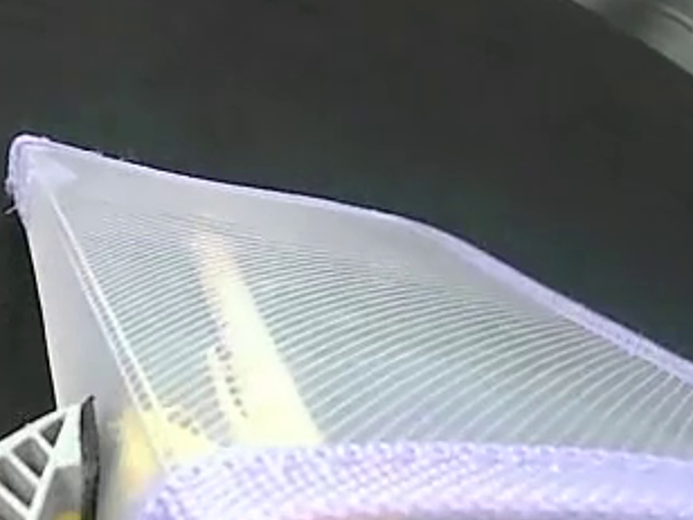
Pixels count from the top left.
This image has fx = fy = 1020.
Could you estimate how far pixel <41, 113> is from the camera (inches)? About 12 in.
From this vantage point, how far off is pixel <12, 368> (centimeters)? About 26 cm.
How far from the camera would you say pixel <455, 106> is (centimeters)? About 35 cm.
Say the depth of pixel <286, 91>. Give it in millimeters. About 331 mm.
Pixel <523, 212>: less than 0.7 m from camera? Yep.
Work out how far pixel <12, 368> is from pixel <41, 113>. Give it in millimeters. About 81 mm.
